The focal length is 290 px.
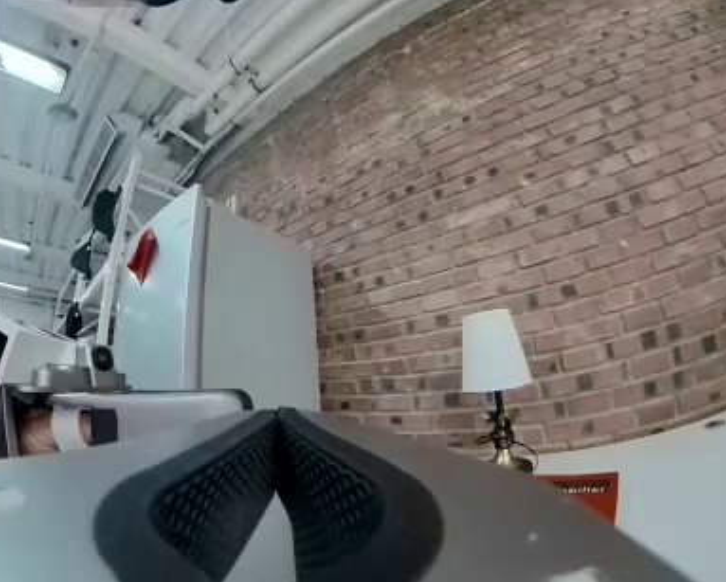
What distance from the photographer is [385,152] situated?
1.097 metres

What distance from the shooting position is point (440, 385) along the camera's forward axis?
858 millimetres

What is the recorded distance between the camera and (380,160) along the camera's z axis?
110.6cm

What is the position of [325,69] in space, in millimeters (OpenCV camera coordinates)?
(-143, -1216, 1328)

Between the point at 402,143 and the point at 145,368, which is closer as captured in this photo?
the point at 145,368

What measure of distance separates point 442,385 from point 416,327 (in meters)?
0.194

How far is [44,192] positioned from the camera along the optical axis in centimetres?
160.2

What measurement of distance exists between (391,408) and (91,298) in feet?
4.994

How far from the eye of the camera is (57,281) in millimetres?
3189

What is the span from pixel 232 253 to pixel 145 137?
1.644 meters

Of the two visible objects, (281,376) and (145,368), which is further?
(281,376)

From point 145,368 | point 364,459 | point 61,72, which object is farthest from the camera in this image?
point 61,72

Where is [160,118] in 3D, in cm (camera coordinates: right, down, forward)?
(-142.5, -129.9, 154.2)

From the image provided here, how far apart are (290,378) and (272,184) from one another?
3.471 ft

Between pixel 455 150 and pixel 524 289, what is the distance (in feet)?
1.677

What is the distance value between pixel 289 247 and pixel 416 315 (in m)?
0.485

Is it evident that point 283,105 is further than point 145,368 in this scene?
Yes

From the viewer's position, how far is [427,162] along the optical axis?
1001mm

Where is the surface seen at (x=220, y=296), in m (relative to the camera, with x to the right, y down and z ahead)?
(-0.349, 0.017, 0.651)

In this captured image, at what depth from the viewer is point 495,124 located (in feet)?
2.929

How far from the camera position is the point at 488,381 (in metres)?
0.606

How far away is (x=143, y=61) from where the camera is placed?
3.400 ft

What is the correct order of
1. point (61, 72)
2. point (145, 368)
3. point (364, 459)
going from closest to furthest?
1. point (364, 459)
2. point (145, 368)
3. point (61, 72)
